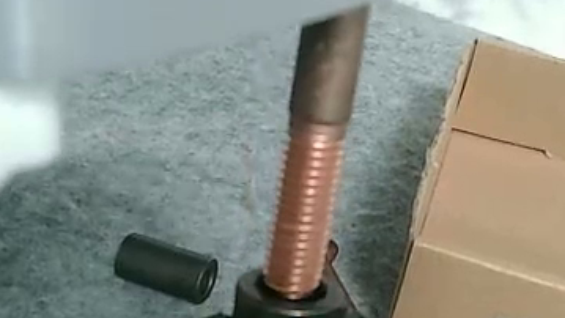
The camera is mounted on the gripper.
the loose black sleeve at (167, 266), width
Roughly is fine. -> ~17 mm
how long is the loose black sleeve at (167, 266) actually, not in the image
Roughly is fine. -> ~36 mm
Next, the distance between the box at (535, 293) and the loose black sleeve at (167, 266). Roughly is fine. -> ~126 mm
